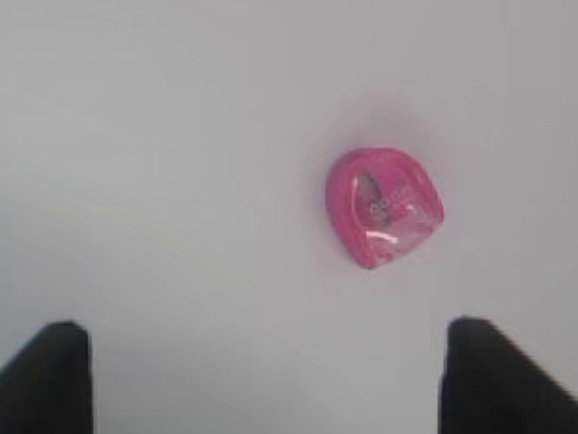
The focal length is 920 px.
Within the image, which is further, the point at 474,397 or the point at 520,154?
the point at 520,154

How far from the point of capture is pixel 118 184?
308 millimetres

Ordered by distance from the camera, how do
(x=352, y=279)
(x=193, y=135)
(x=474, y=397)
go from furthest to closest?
(x=352, y=279), (x=193, y=135), (x=474, y=397)

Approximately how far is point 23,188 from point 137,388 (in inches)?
3.06

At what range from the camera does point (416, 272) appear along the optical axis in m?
0.348

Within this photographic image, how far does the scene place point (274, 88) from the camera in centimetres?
32.5

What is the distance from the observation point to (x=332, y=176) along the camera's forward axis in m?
0.332

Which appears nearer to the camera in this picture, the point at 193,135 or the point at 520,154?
the point at 193,135

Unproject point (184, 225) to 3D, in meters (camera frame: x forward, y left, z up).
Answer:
(0.317, 0.036, -0.003)

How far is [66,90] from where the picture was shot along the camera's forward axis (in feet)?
0.986

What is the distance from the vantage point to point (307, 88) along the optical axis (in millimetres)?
330

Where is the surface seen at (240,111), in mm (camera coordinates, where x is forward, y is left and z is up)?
(322, 17, 37)

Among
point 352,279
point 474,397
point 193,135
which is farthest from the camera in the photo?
point 352,279

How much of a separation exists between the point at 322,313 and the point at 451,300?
5.2 centimetres

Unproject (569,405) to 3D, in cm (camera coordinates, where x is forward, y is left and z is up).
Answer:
(9.8, -2.9, -1.9)

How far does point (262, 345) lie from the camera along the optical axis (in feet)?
1.080

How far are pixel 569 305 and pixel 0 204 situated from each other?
221mm

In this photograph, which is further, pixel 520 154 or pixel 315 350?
pixel 520 154

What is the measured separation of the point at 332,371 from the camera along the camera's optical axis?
0.339 m

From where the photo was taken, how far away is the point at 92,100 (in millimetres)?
304

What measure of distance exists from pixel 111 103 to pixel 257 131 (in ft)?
0.173

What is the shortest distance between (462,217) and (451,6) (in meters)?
0.081
